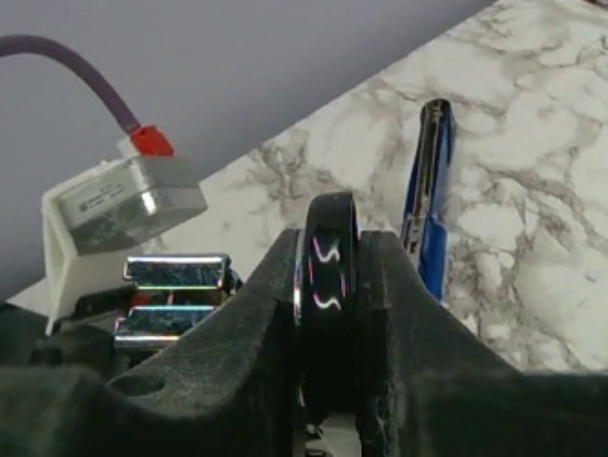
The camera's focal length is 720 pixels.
Looking at this photo, is the spot at (x=347, y=251) farther from the camera than the spot at (x=398, y=371)? Answer in JSON. Answer: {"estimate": true}
Could you estimate how far the spot at (x=395, y=31) is from the camera (inches)? Round it. Answer in JSON. Answer: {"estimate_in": 31}
For this image, determine the depth of the spot at (x=481, y=181). Use inches. Round it. Answer in JSON. Answer: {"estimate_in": 23}
Say the depth of the spot at (x=590, y=322). Use inches. Round it. Answer in JSON. Answer: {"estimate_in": 18}
what is distance between the spot at (x=347, y=251) and the spot at (x=557, y=145)
Use inches. Round it. Answer in JSON. Answer: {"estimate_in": 20}
Along the viewing direction, how far away is the spot at (x=373, y=90) (inches)? Round it. Answer in JSON. Answer: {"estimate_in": 29}
